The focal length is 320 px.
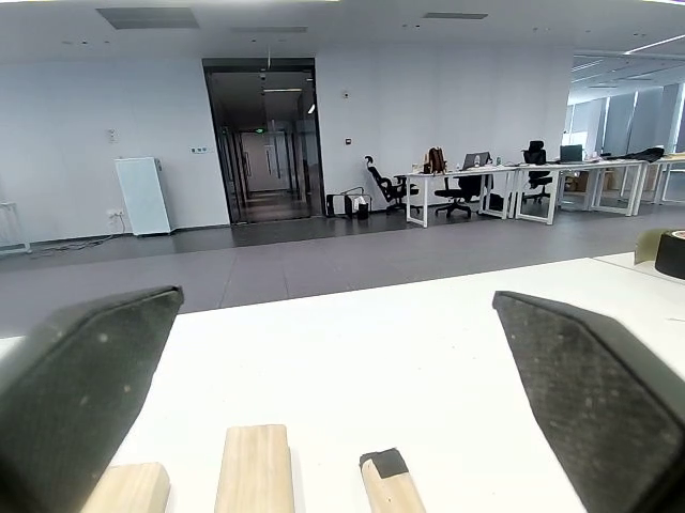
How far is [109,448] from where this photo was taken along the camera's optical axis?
0.215 ft

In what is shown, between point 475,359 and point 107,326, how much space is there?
27.2cm

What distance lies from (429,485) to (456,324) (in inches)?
7.54

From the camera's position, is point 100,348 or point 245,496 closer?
point 100,348

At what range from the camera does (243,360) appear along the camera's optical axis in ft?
0.973

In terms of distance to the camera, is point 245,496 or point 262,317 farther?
point 262,317

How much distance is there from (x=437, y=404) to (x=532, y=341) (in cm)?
17.0

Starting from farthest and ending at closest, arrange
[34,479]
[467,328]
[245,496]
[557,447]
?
[467,328]
[245,496]
[557,447]
[34,479]

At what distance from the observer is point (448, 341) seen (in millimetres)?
305

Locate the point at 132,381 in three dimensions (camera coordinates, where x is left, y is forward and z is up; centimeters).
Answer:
(4.8, 7.4, -2.4)

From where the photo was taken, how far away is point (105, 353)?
0.212ft

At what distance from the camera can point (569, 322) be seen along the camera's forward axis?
6.6cm

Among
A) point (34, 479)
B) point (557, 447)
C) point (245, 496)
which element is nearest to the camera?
point (34, 479)

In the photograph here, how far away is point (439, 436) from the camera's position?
200 mm

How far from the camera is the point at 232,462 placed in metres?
0.177

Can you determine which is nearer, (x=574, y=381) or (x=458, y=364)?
(x=574, y=381)

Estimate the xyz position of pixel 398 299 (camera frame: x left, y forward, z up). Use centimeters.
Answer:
(-7.2, 40.7, -3.2)

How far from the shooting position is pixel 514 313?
85 mm

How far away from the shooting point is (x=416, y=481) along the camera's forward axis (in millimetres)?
171

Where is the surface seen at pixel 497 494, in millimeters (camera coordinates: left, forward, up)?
(-77, 161, -109)

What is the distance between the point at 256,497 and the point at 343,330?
0.192m

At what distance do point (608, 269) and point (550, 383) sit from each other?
1.682 ft
